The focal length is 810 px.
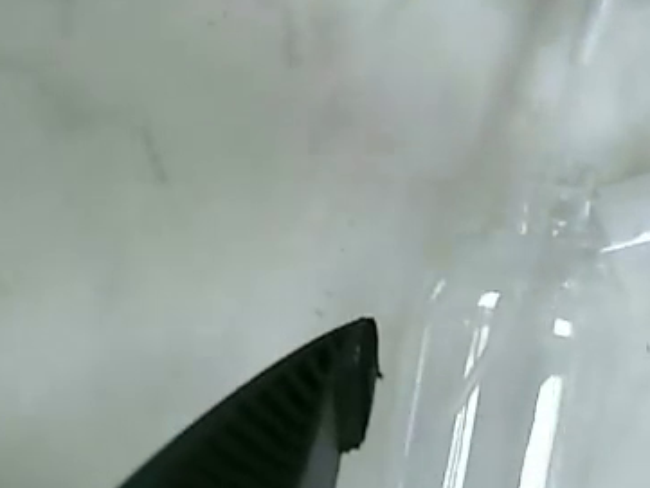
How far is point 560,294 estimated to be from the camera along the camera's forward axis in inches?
6.63

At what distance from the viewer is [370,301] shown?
0.171 metres

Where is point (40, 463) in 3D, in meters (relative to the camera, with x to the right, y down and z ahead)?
(-0.057, 0.045, 0.178)

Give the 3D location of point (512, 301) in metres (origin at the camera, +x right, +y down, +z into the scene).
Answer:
(0.040, 0.012, 0.169)

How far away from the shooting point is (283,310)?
0.564 feet

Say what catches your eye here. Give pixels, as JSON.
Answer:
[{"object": "clear bottle", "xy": [487, 447]}]

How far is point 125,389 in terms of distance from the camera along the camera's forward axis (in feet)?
0.576

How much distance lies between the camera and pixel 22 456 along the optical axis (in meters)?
0.178

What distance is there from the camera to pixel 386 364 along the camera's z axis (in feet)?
0.568

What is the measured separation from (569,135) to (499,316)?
41mm

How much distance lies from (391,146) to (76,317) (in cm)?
7.2

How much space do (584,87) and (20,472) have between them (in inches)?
5.54

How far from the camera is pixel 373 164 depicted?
16.7 centimetres

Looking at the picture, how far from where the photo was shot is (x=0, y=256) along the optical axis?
173 millimetres

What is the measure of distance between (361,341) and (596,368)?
0.231 ft
